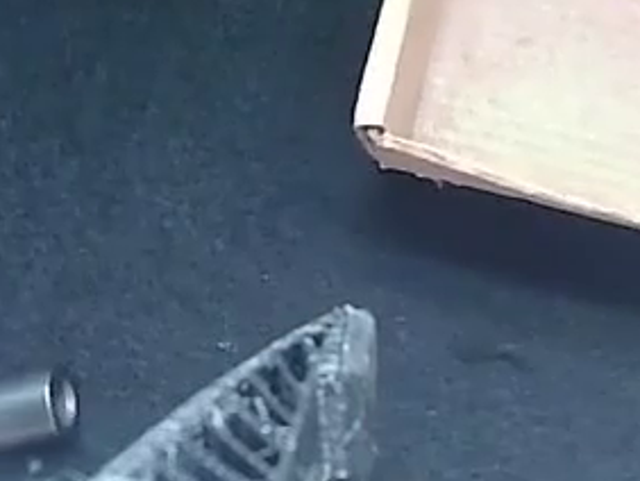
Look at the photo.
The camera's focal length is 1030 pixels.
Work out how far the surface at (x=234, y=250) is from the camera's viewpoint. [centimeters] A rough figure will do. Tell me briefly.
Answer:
The camera depth at the surface at (x=234, y=250) is 26 centimetres.
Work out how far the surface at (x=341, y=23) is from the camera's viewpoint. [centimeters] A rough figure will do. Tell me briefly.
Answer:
The camera depth at the surface at (x=341, y=23) is 26 centimetres.
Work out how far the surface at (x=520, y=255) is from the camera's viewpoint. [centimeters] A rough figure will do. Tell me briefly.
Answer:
The camera depth at the surface at (x=520, y=255) is 25 centimetres.
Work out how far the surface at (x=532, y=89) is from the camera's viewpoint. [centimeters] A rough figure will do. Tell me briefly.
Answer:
The camera depth at the surface at (x=532, y=89) is 25 centimetres.
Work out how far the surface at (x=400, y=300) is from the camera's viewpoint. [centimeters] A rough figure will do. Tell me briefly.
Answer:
The camera depth at the surface at (x=400, y=300) is 26 centimetres.
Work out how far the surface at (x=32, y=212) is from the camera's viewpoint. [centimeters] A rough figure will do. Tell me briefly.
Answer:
The camera depth at the surface at (x=32, y=212) is 27 centimetres.
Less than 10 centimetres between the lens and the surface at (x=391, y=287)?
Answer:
no
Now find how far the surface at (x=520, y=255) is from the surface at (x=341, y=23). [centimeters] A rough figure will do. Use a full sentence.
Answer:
A string stretched from the surface at (x=341, y=23) to the surface at (x=520, y=255) would measure 8 centimetres.
